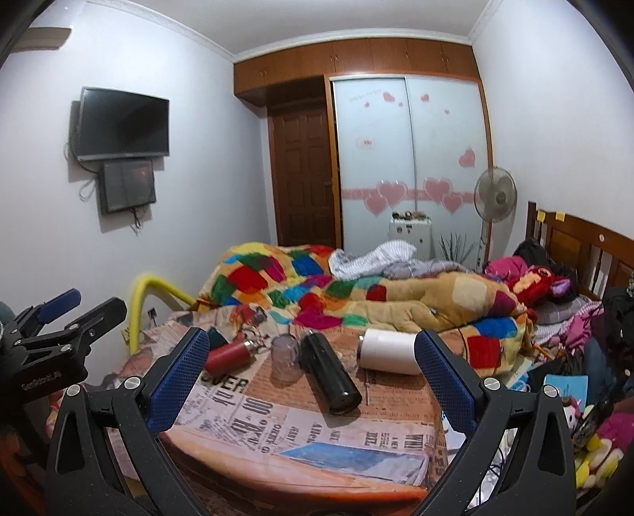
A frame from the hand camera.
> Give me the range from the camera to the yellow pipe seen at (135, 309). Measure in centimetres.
118.8 centimetres
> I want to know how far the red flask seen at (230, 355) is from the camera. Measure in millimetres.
492 millimetres
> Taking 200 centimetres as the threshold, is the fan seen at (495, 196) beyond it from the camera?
Nope
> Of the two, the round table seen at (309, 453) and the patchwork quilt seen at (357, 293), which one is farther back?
The patchwork quilt
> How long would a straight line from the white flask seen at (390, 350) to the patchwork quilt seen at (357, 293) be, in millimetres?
527 millimetres
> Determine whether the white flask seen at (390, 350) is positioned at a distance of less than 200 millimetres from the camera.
Nope
